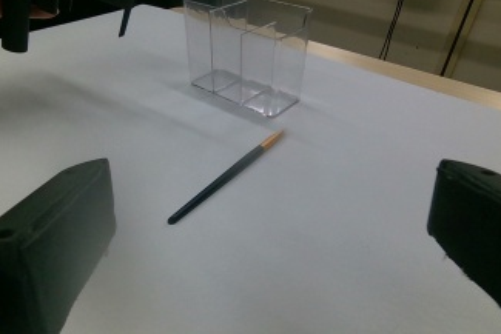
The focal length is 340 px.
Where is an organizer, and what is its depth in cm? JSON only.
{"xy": [232, 50], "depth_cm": 33.5}
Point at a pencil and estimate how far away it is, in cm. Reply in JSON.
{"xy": [255, 153], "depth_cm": 29.5}
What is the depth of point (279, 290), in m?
0.198
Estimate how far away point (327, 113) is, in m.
0.357
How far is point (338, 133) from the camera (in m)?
0.327
